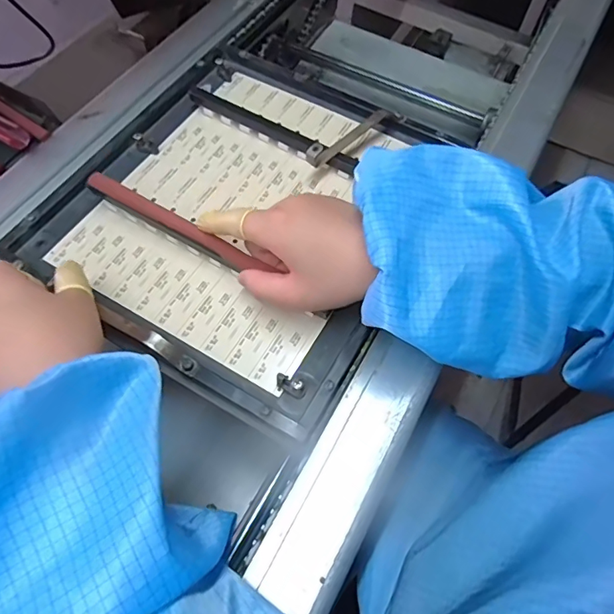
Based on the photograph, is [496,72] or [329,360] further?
[496,72]

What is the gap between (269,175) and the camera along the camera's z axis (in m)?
0.411

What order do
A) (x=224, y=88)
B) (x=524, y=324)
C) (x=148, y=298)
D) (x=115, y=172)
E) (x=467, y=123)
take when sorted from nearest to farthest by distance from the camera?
(x=524, y=324) → (x=148, y=298) → (x=115, y=172) → (x=224, y=88) → (x=467, y=123)

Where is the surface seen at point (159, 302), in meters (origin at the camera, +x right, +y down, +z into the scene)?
(-0.108, -0.003, 0.349)

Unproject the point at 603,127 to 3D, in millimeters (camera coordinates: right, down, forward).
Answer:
(1147, -694, 1861)

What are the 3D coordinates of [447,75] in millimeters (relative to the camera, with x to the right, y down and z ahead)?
(191, -316, 654)

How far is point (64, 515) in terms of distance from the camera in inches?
7.79

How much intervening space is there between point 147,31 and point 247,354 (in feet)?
1.531

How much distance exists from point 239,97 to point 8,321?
1.019 ft

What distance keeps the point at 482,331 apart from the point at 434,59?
523mm

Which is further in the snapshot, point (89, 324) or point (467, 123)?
point (467, 123)

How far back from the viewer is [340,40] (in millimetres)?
676

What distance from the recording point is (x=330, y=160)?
0.403 m

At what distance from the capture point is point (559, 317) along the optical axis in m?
0.295

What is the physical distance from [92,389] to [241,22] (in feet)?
1.479

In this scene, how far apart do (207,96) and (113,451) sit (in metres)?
0.333

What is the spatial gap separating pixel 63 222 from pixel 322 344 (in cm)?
23.0

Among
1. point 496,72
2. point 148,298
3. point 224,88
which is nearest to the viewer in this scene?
point 148,298

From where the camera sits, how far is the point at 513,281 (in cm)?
30.6

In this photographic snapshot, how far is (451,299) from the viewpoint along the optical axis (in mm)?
290

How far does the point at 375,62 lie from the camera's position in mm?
656

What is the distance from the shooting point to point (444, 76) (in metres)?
0.655
